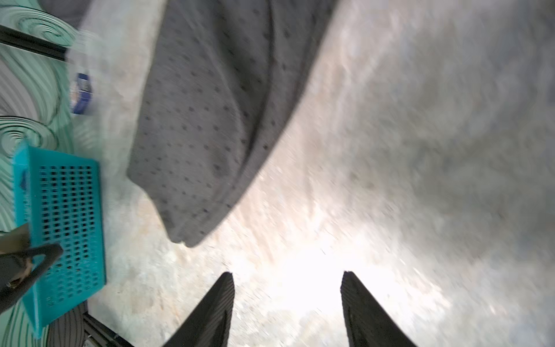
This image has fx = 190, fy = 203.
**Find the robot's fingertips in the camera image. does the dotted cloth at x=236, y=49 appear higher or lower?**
The dotted cloth at x=236, y=49 is higher in the camera image.

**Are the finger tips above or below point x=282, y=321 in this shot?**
In the shot, the finger tips are above point x=282, y=321.

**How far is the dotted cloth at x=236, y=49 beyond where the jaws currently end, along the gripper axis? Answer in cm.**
16.3 centimetres forward.

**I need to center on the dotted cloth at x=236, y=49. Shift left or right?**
Pretty sure it's left.

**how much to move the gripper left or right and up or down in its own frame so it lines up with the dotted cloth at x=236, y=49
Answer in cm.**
The gripper should go 4.7 centimetres left and 10.3 centimetres up.

